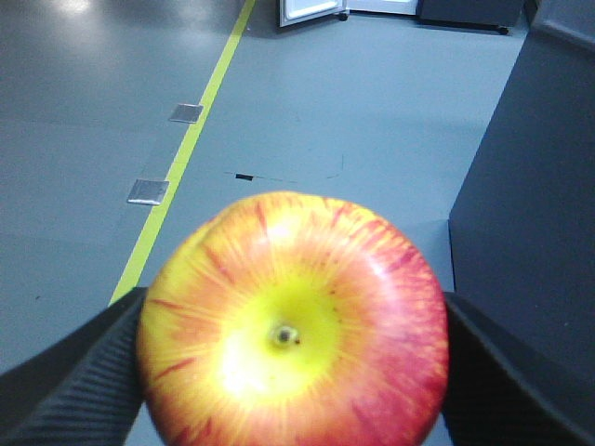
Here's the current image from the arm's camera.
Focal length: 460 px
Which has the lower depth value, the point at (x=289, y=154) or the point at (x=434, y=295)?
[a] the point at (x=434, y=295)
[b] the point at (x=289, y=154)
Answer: a
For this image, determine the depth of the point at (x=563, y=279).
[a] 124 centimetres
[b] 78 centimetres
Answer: b
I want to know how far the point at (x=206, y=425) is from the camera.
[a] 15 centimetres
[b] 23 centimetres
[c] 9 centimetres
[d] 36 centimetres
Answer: c
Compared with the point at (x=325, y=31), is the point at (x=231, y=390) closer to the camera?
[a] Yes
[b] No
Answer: a
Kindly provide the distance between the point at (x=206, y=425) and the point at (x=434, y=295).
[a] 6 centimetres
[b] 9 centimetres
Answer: a
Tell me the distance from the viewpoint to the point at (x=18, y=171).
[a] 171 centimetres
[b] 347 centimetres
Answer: a
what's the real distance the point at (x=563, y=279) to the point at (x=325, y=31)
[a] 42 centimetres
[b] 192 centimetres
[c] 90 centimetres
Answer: b
